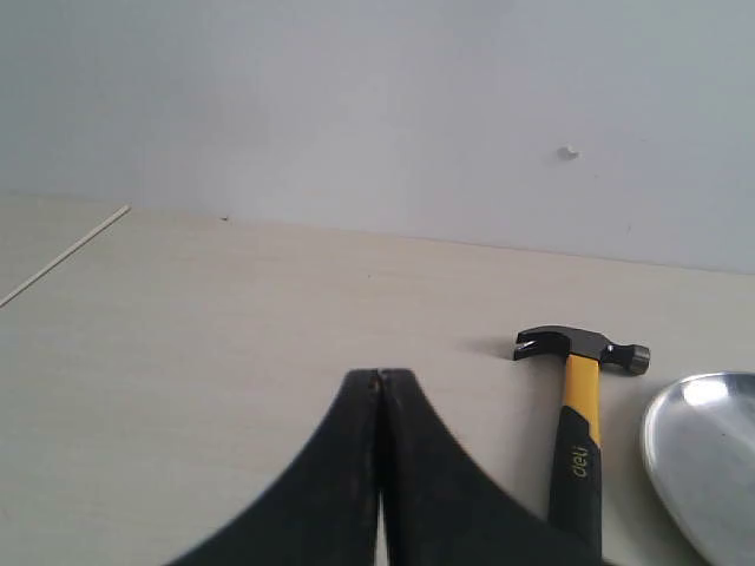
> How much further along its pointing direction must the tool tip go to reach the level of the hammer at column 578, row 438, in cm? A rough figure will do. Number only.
22
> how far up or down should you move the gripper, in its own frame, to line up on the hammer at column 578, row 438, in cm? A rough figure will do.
down 18
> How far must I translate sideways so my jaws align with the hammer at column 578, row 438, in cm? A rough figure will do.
right 13
